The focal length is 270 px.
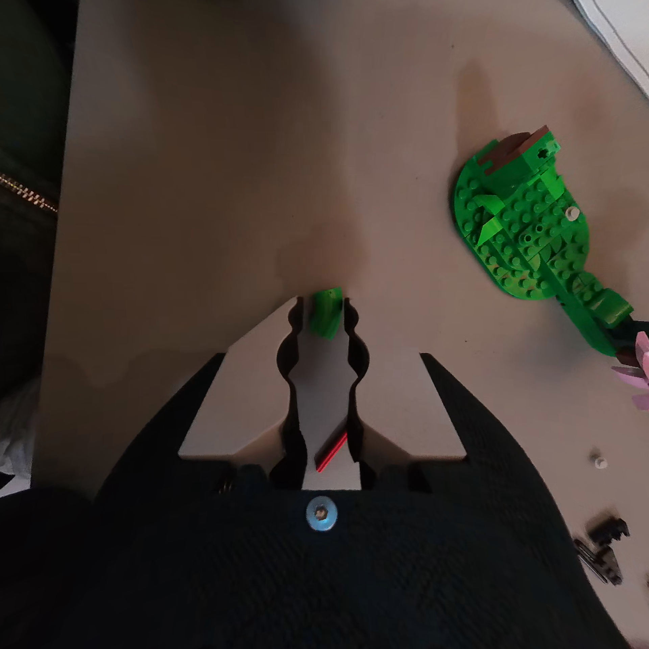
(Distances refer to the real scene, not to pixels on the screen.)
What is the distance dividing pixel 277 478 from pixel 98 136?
21.1 centimetres

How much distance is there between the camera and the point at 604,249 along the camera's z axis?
166 millimetres

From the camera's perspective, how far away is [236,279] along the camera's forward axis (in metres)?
0.153

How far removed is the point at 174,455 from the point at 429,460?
5.9cm

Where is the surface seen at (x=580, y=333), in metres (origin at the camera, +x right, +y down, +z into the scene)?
(0.160, 0.006, 0.170)

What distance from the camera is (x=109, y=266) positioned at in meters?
0.147

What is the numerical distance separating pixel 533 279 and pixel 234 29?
0.702 ft

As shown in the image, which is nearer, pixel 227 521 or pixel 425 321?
pixel 227 521

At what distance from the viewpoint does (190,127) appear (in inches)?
5.67

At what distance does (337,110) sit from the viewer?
0.487ft

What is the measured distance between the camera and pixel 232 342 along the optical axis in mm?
156

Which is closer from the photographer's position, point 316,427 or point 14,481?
point 316,427

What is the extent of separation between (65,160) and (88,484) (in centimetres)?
17.7

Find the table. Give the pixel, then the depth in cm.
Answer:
(412,223), 15.7 cm

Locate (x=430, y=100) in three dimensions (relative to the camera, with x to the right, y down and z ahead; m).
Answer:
(0.059, -0.124, 0.151)

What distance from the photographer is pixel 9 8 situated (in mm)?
118

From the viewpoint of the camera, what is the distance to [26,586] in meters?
0.120
